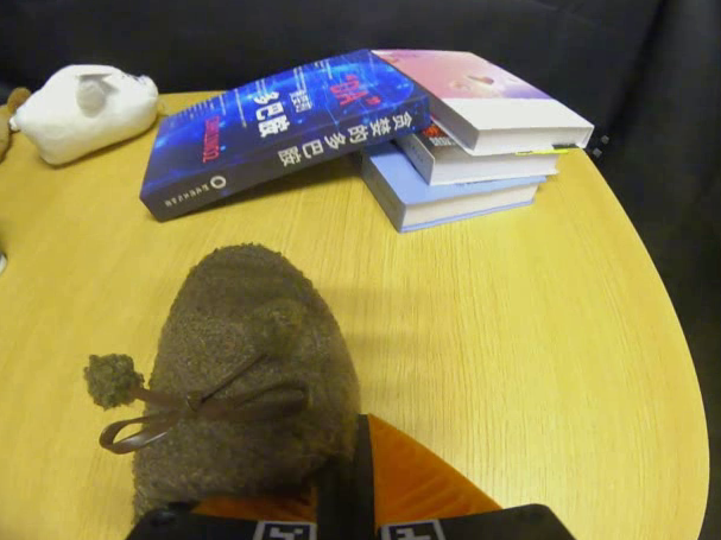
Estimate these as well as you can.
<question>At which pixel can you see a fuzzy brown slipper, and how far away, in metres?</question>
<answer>245,367, 0.119 metres</answer>
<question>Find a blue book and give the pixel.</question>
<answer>282,131</answer>
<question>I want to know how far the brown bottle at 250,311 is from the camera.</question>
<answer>I don't see a brown bottle.</answer>
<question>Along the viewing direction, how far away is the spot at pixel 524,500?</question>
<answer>0.191 metres</answer>
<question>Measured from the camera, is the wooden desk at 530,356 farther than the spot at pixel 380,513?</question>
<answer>yes</answer>
